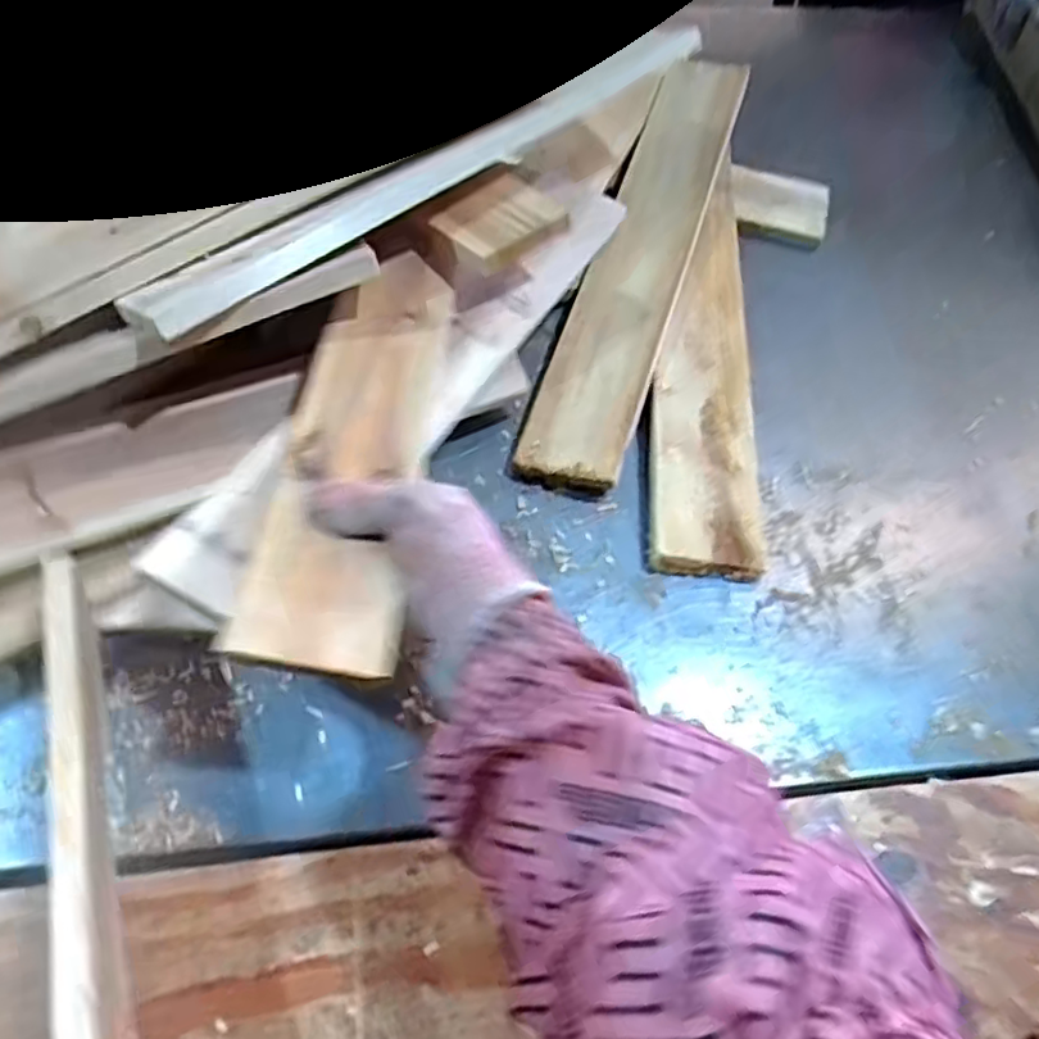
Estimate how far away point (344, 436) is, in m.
0.47
